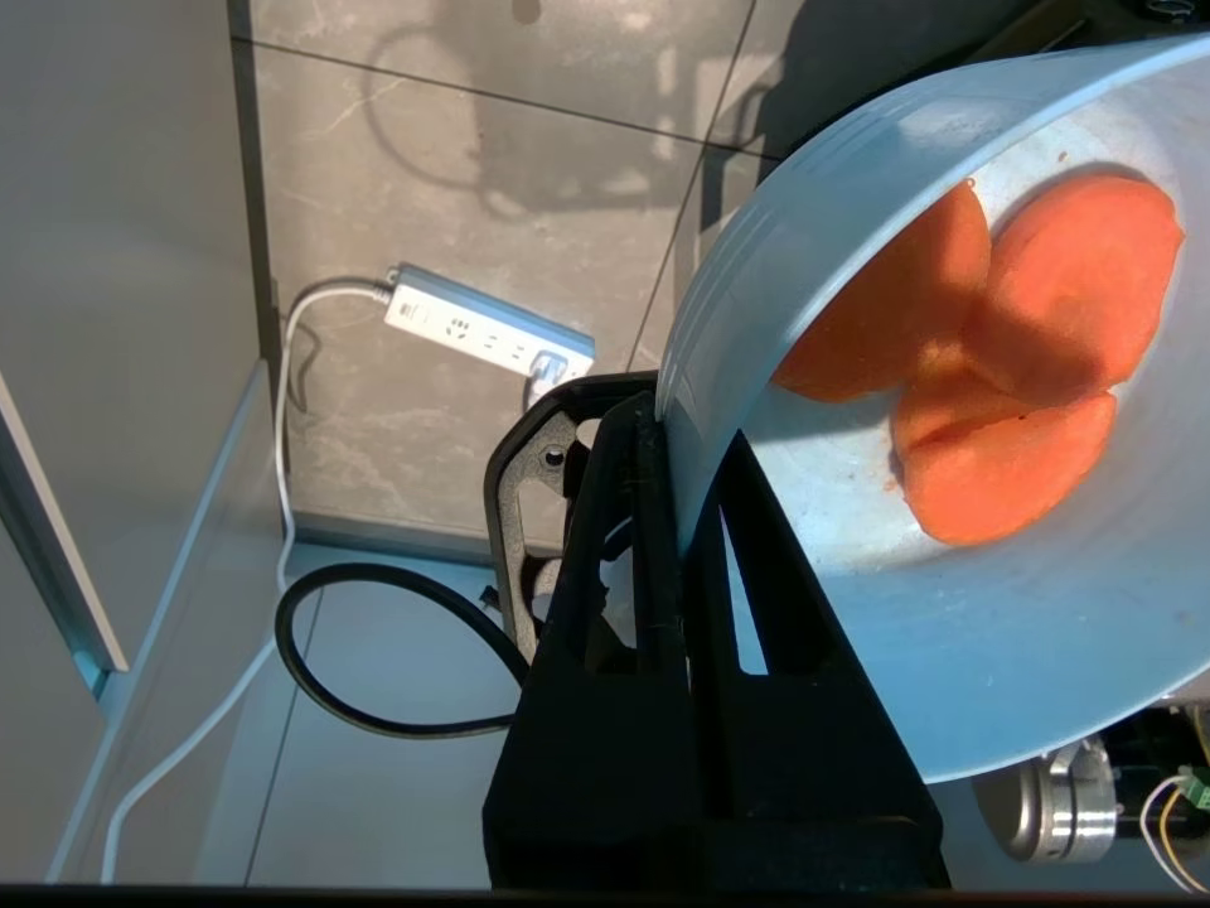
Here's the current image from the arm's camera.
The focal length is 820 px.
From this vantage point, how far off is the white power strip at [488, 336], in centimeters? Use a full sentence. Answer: The estimated depth of the white power strip at [488, 336] from the camera is 81.1 centimeters.
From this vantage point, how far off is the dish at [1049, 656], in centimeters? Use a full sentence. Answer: The estimated depth of the dish at [1049, 656] from the camera is 15.1 centimeters.
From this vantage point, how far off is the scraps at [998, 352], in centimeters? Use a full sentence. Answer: The estimated depth of the scraps at [998, 352] from the camera is 13.3 centimeters.
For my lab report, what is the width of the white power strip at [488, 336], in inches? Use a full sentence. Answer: The estimated width of the white power strip at [488, 336] is 2.4 inches.
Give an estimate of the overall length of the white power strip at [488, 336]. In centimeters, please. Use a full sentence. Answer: The maximum extent of the white power strip at [488, 336] is roughly 20.8 centimeters.
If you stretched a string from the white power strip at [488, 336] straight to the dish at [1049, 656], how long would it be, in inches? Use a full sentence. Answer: The distance separating the white power strip at [488, 336] and the dish at [1049, 656] is roughly 27.8 inches.
